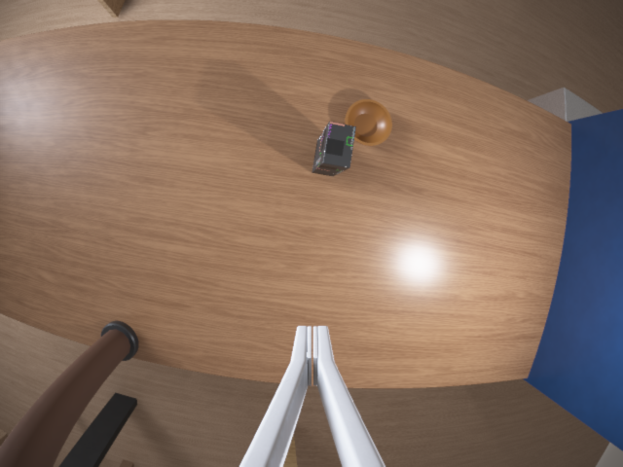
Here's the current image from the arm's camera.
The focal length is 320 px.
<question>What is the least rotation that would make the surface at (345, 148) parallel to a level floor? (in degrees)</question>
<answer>around 0 degrees</answer>
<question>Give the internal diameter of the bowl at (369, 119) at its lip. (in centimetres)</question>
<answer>around 8 cm</answer>
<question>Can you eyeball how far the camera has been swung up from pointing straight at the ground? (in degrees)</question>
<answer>around 8 degrees</answer>
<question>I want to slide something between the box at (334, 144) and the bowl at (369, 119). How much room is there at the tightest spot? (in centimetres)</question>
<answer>around 2 cm</answer>
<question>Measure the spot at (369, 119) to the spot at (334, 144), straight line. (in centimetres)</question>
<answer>around 19 cm</answer>
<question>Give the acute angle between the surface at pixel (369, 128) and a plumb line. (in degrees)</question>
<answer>around 89 degrees</answer>
